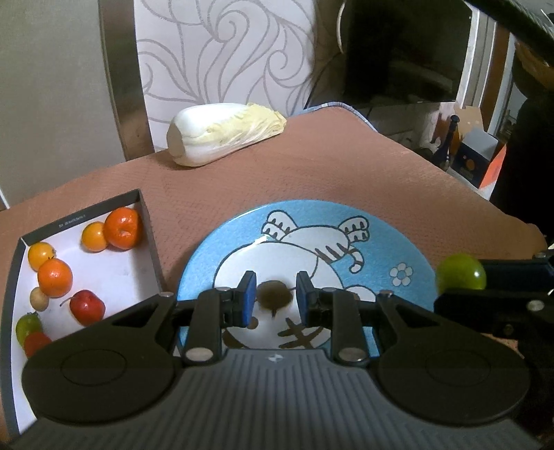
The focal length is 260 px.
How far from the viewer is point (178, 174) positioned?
1.118 feet

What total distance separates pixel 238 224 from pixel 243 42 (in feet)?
1.433

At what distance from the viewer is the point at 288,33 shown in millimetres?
488

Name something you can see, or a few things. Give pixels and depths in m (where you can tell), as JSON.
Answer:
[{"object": "black-rimmed box", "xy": [21, 249]}, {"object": "brown table", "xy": [346, 167], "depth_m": 0.367}, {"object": "small brown fruit", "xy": [39, 299]}, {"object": "napa cabbage", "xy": [225, 132], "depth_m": 0.337}, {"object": "blue cartoon plate", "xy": [374, 221], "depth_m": 0.236}]

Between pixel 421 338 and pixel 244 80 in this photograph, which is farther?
pixel 244 80

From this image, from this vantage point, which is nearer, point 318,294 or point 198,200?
point 318,294

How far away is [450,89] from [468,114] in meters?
0.297

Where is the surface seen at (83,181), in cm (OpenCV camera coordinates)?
(-31.2, -5.9, 33.1)

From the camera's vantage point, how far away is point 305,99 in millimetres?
630

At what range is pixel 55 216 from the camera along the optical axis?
270 mm

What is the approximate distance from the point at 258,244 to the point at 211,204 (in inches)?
3.66

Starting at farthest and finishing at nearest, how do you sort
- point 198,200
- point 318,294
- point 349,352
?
1. point 198,200
2. point 318,294
3. point 349,352

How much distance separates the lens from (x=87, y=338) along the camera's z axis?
5.6 centimetres

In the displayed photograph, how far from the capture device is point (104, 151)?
375 millimetres

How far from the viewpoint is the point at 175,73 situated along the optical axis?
0.419 m

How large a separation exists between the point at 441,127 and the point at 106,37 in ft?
5.113

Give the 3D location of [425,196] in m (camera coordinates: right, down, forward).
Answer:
(0.209, -0.030, 0.322)

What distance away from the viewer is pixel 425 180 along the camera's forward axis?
14.00 inches
